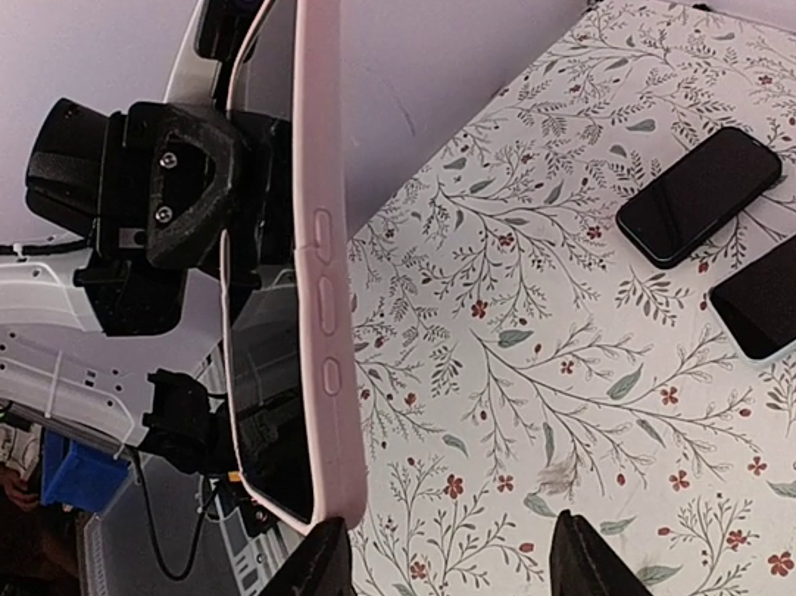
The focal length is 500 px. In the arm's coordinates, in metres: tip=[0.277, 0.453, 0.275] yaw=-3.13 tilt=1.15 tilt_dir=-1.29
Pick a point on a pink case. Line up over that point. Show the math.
Pink case: pixel (327, 355)
Where the gripper would land: (656, 566)
Error right in the image ≈ -0.009 m
Error up in the image ≈ 0.033 m
Image right, in the arm's axes = (cos(yaw), sin(yaw)) = (cos(-3.13), sin(-3.13)) = (-1.000, -0.012)
Image up, in the arm's axes = (-sin(yaw), cos(yaw)) = (0.012, -1.000)
Move = error right × image right + error up × image up = -0.009 × (-1.000, -0.012) + 0.033 × (0.012, -1.000) = (0.009, -0.033) m
Target = tip + move = (0.277, 0.453) + (0.009, -0.033) = (0.286, 0.420) m
Length of the move = √(0.009² + (-0.033)²) = 0.034 m
Already lined up (within 0.02 m)? 0.034 ≥ 0.02, so no
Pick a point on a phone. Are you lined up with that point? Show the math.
Phone: pixel (729, 169)
Where the gripper would land: (656, 566)
Error right in the image ≈ 0.139 m
Error up in the image ≈ 0.282 m
Image right, in the arm's axes = (cos(yaw), sin(yaw)) = (cos(-3.13), sin(-3.13)) = (-1.000, -0.012)
Image up, in the arm's axes = (-sin(yaw), cos(yaw)) = (0.012, -1.000)
Move = error right × image right + error up × image up = 0.139 × (-1.000, -0.012) + 0.282 × (0.012, -1.000) = (-0.136, -0.284) m
Target = tip + move = (0.277, 0.453) + (-0.136, -0.284) = (0.141, 0.169) m
Length of the move = √((-0.136)² + (-0.284)²) = 0.315 m
Lined up (within 0.02 m)? 0.315 ≥ 0.02, so no
